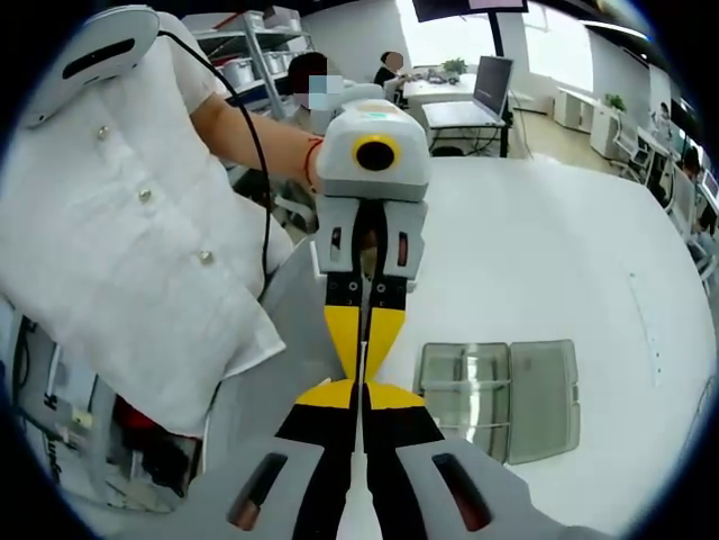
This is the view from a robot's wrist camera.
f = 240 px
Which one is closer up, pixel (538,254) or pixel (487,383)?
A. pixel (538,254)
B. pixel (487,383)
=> B. pixel (487,383)
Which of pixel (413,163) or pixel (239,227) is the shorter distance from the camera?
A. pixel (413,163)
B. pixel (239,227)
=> A. pixel (413,163)
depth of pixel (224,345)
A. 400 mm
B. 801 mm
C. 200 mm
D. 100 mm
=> C. 200 mm
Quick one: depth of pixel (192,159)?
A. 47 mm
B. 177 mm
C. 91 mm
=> B. 177 mm
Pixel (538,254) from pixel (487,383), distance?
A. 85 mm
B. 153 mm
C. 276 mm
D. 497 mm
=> C. 276 mm
